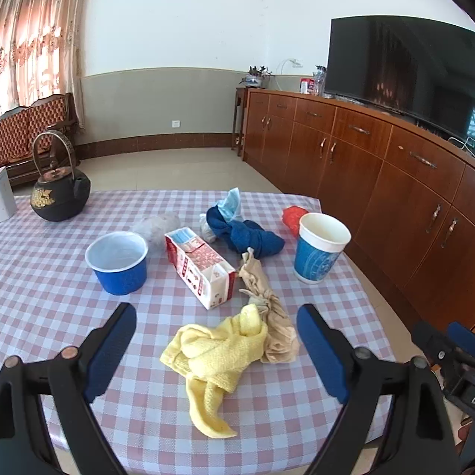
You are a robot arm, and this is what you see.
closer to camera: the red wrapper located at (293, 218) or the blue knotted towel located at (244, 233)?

The nearer one is the blue knotted towel.

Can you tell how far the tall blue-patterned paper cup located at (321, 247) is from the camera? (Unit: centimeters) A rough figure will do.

Maybe 26 cm.

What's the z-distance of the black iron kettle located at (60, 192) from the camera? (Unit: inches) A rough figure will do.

That's 14 in.

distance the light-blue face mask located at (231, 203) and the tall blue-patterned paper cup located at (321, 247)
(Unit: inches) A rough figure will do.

Somewhere around 6 in.

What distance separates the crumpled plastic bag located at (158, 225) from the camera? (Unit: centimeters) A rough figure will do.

It's roughly 33 cm from the lens.

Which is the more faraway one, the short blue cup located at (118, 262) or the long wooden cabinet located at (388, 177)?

I'd go with the long wooden cabinet.

